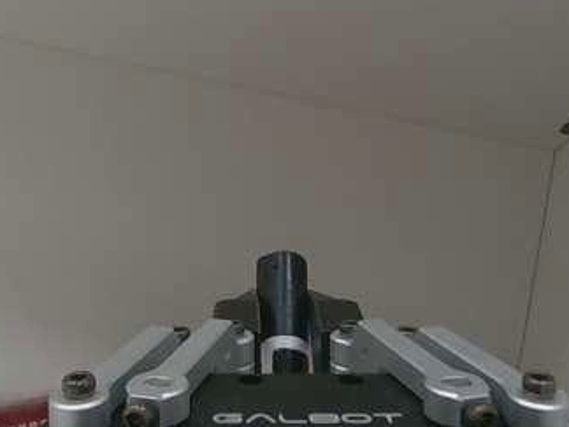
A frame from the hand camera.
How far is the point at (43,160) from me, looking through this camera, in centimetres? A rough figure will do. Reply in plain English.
The point at (43,160) lies at roughly 45 cm from the camera.

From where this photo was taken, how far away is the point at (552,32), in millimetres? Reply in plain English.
The point at (552,32) sits 278 mm from the camera.

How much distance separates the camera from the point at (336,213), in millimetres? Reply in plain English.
The point at (336,213) appears at a camera distance of 432 mm.

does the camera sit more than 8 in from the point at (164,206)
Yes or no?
yes

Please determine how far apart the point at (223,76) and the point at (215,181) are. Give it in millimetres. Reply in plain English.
The distance separating the point at (223,76) and the point at (215,181) is roughly 68 mm.

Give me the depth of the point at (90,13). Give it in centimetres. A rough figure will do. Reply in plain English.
The z-distance from the camera to the point at (90,13) is 38 cm.

